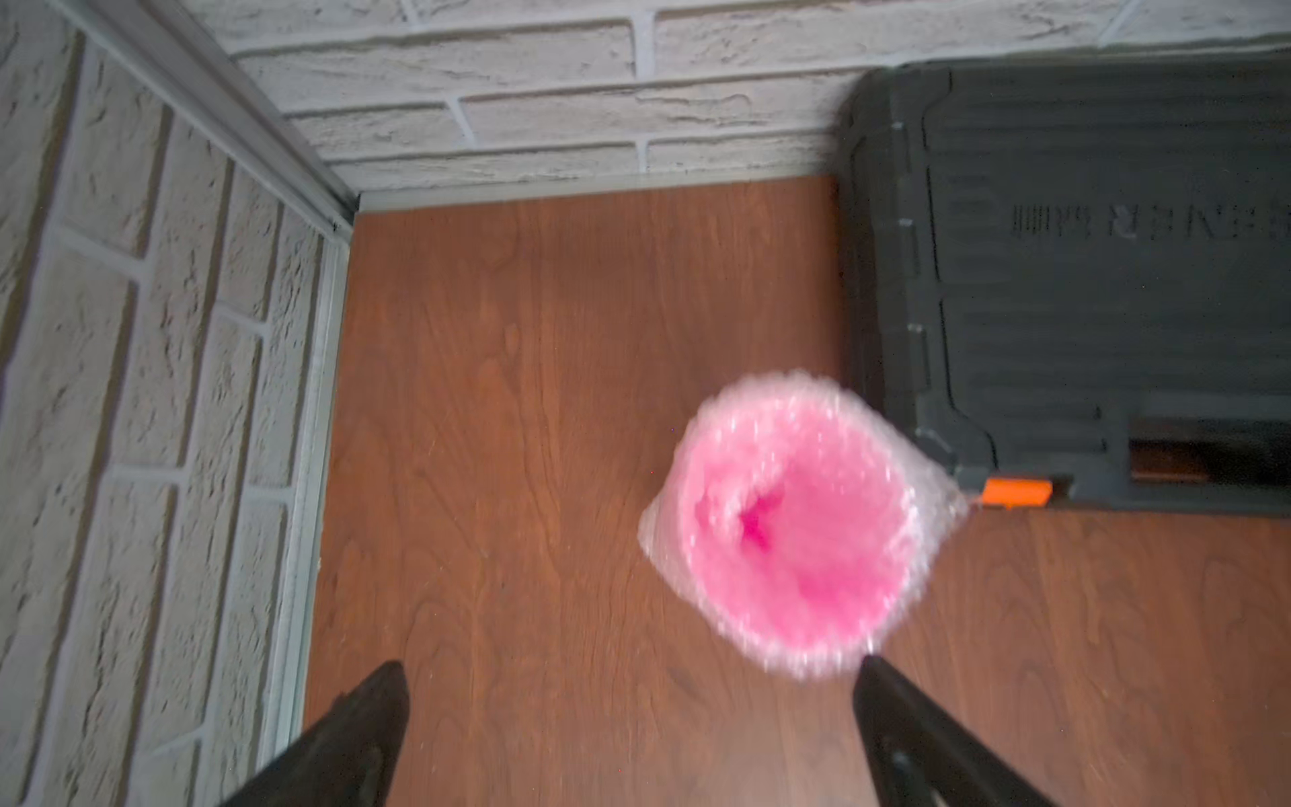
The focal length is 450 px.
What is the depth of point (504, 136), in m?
0.382
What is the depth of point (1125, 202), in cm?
27.8
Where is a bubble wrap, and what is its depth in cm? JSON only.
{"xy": [800, 516], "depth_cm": 18.8}
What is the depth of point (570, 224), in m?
0.398
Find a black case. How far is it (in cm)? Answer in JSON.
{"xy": [1069, 200], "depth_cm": 28.1}
